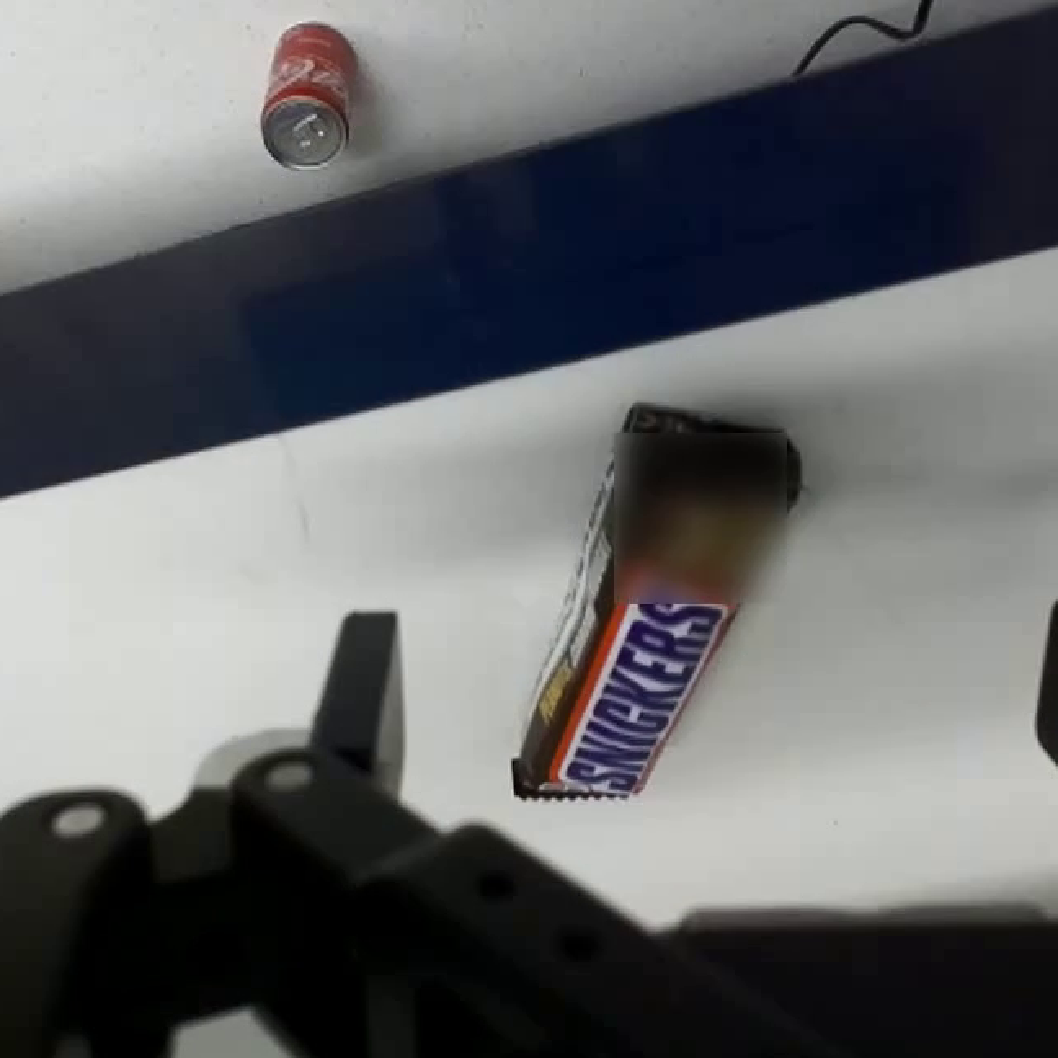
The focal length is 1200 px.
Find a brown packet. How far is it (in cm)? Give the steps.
Position in the image: (655, 629)
Edges: (570, 587), (723, 636)
Size in pixels = sqrt((723 - 570)^2 + (636 - 587)^2) = 161 px
Physical size: about 3.1 cm
Depth = focal length * physical size / size in pixels = 1200 * 3.1 / 161 = 23.1 cm
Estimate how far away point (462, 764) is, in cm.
28.9
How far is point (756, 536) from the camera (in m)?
0.209
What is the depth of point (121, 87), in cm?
85.9
